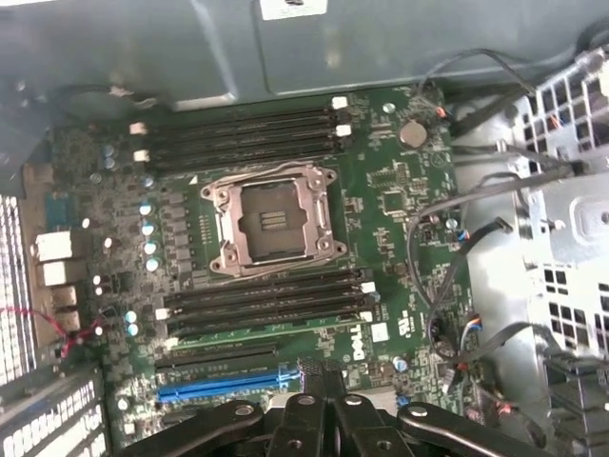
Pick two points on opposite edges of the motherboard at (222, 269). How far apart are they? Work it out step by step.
True size ≈ 25.9 cm
Endpoints: (51, 289), (404, 249)
Apparent size = √((404 - 51)² + (289 - 249)²) = 355 px
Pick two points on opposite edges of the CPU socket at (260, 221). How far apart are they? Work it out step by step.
True size ≈ 8.3 cm
Endpoints: (218, 227), (328, 212)
Apparent size = √((328 - 218)² + (227 - 212)²) = 111 px
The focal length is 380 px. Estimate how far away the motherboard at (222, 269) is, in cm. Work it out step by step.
Depth = focal length × true size / apparent size = 380 × 25.9 / 355 = 27.7 cm
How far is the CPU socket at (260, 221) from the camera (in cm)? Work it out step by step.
Depth = focal length × true size / apparent size = 380 × 8.3 / 111 = 28.4 cm
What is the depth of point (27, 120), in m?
0.222
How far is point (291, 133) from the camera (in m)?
0.284
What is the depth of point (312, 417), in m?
0.088
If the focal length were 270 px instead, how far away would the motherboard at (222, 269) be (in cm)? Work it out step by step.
Depth = focal length × true size / apparent size = 270 × 25.9 / 355 = 19.7 cm
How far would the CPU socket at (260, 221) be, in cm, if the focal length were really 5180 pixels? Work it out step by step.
Depth = focal length × true size / apparent size = 5180 × 8.3 / 111 = 387.3 cm
